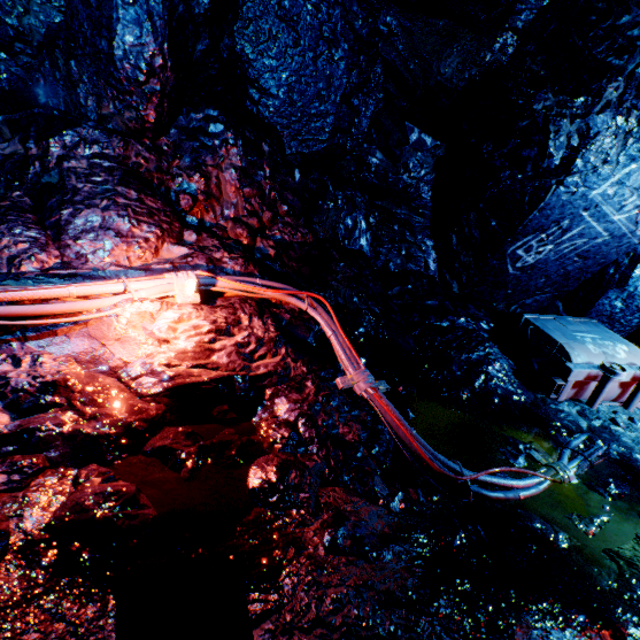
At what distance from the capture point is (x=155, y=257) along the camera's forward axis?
12.2ft

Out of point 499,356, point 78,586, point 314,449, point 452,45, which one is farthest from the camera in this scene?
point 499,356

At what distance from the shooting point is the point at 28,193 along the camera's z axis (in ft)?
11.8

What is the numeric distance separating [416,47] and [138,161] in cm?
315

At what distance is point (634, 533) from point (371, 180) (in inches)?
173

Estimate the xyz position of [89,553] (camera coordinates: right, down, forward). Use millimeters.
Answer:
(-1034, 1042, 1729)

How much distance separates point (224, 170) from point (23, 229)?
2.05 meters

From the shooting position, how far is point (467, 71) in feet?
11.8

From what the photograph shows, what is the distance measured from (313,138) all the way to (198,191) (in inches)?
60.6

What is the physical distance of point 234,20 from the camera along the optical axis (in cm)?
375

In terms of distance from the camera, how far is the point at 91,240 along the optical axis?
3.40m

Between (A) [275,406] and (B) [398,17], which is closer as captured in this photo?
(A) [275,406]

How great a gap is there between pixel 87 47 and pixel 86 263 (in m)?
2.14

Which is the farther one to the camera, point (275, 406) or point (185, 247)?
point (185, 247)

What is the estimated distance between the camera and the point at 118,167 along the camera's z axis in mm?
3798

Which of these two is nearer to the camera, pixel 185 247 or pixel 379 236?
pixel 185 247

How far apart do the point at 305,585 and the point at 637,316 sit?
6.03 meters

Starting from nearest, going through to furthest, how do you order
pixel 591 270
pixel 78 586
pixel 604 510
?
pixel 78 586 < pixel 604 510 < pixel 591 270

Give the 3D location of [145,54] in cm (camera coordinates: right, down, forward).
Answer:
(-170, -259, 353)

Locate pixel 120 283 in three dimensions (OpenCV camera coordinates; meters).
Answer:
(-1.64, -0.31, 3.07)

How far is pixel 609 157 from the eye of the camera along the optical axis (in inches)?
152

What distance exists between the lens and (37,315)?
104 inches

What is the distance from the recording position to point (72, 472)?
2.15 m
